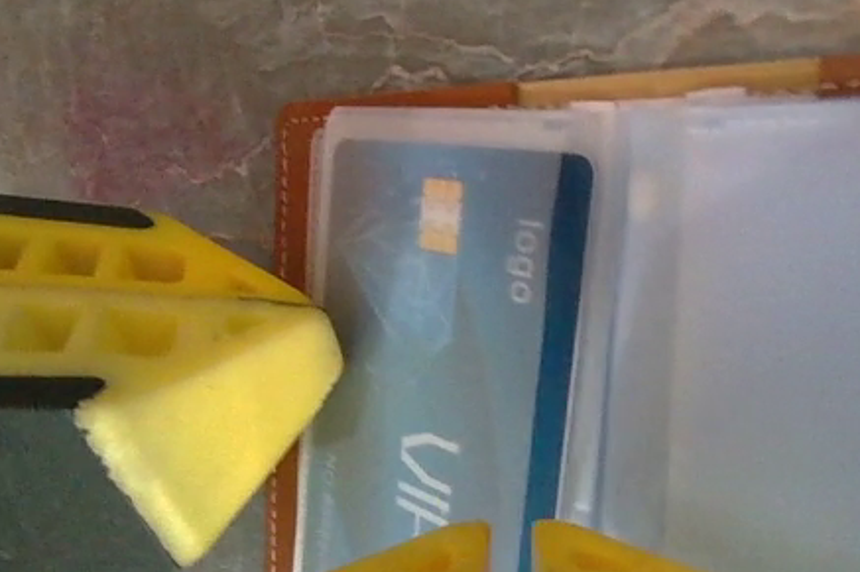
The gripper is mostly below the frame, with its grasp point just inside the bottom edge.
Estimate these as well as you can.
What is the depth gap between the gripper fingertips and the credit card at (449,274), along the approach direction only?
About 3.8 cm
